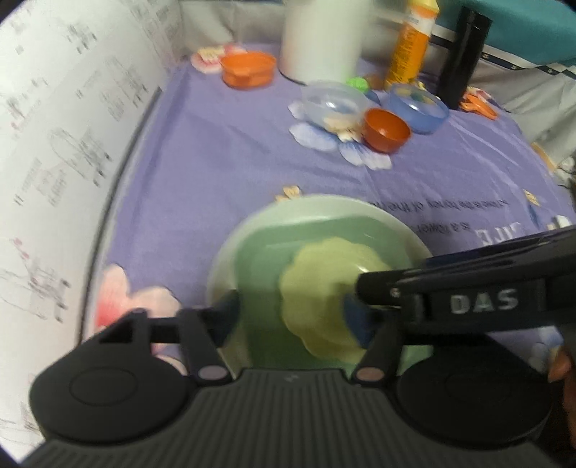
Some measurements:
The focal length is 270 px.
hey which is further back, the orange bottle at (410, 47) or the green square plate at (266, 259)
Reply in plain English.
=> The orange bottle is further away.
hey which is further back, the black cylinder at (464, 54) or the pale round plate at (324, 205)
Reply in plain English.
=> The black cylinder is further away.
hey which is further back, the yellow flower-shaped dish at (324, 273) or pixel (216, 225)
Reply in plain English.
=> Pixel (216, 225) is further away.
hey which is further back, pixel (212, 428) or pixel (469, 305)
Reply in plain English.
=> Pixel (469, 305) is further away.
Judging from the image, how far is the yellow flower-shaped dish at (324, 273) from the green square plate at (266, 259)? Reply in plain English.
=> About 2 inches, straight-line.
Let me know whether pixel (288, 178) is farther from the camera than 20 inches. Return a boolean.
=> False
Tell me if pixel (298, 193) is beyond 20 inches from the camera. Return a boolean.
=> False
